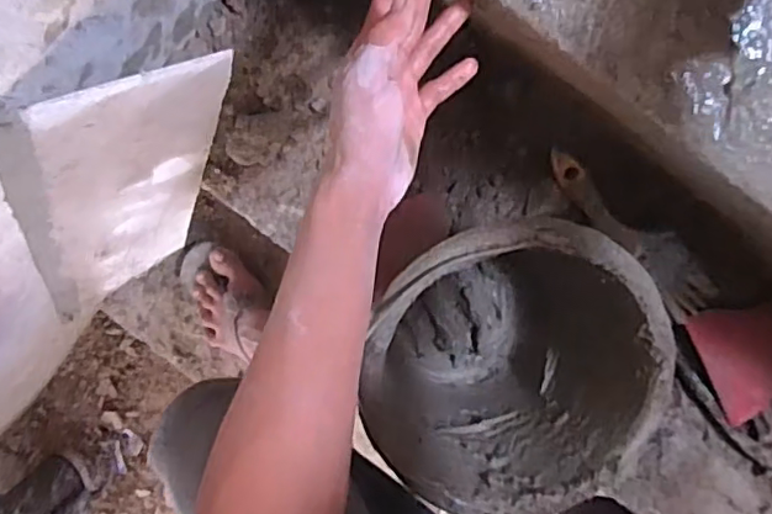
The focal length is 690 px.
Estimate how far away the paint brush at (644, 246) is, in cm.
66.1
